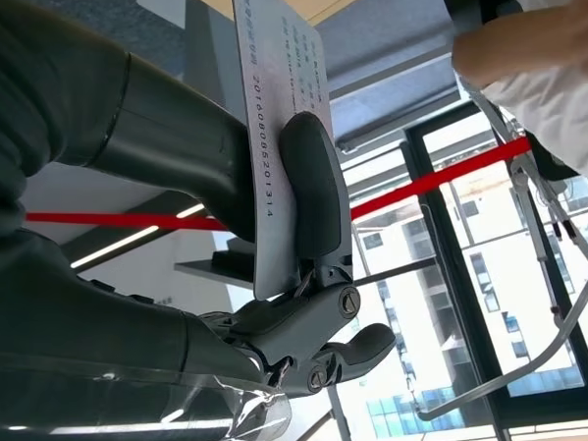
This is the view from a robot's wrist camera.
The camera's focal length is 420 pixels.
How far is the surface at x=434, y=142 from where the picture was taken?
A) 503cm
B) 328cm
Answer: B
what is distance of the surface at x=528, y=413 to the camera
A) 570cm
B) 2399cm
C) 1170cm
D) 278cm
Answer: D
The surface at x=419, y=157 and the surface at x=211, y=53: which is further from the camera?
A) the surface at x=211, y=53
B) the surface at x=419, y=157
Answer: B
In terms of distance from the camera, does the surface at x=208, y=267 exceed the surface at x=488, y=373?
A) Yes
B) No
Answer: B
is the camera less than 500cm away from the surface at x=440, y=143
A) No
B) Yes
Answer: B
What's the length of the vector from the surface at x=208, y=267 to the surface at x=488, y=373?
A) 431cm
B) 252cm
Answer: B
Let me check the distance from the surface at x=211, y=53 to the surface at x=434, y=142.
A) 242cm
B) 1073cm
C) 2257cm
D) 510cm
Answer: A
